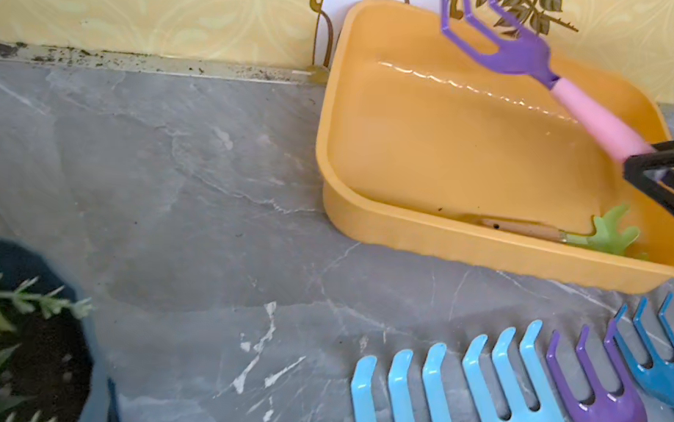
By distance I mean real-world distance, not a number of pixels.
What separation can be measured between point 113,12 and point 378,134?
0.242 m

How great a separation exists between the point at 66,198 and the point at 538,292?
36.7 centimetres

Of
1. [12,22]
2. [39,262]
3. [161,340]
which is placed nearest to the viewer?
[39,262]

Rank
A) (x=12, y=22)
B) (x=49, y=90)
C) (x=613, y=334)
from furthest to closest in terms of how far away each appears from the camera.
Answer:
(x=12, y=22) > (x=49, y=90) > (x=613, y=334)

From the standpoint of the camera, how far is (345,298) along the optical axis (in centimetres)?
38.6

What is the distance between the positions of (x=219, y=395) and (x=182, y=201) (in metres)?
0.143

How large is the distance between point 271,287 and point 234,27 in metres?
0.245

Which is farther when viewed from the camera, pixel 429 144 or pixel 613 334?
pixel 429 144

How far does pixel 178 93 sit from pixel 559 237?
365mm

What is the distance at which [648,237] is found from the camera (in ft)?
1.365

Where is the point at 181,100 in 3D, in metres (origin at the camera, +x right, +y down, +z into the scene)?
(-0.125, -0.090, 0.468)

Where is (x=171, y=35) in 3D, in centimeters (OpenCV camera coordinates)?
(-14.3, -15.1, 49.9)

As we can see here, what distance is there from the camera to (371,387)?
0.349 m

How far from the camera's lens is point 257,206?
1.378 feet

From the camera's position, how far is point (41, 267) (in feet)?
0.789

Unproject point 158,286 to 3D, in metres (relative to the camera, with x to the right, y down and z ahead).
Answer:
(-0.113, 0.047, 0.375)

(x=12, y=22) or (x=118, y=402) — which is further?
(x=12, y=22)

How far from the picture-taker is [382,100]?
19.62 inches

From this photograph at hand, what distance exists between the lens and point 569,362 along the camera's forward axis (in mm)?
379

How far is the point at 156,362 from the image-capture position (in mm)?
348

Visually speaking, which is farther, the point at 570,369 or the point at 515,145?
the point at 515,145

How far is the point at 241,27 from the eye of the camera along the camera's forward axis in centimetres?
49.6

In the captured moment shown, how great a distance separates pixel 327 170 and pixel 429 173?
0.141 m
